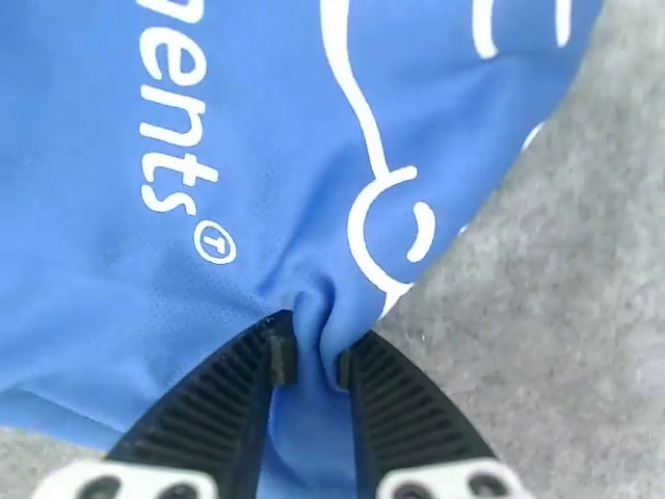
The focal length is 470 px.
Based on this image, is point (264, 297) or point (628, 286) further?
point (628, 286)

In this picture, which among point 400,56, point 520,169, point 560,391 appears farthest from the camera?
point 560,391

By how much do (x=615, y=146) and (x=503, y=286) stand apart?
51mm

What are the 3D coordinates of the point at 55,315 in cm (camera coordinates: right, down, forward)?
(-8.0, 1.8, 13.1)

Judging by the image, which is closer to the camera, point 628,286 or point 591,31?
point 591,31

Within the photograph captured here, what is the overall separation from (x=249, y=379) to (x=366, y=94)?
0.073 m

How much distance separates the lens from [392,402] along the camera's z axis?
0.096 m

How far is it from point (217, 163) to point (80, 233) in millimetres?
42

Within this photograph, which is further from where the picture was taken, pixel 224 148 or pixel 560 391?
pixel 560 391

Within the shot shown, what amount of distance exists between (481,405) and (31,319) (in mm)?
144

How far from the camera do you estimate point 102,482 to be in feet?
0.235

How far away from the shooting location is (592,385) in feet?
0.543

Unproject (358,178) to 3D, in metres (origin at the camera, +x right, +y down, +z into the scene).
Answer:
(0.004, -0.018, 0.119)

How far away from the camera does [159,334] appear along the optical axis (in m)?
0.134

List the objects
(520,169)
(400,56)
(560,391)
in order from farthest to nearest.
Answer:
1. (560,391)
2. (520,169)
3. (400,56)

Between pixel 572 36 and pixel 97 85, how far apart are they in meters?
0.116

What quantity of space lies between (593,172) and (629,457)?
0.118 meters

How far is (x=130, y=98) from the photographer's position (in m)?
0.116

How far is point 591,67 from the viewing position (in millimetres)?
124

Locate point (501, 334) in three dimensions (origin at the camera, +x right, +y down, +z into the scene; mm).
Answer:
(52, 28, 154)

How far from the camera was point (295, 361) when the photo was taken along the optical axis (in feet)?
0.395

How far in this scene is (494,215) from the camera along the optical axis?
0.452 feet

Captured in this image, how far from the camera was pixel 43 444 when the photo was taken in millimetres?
158
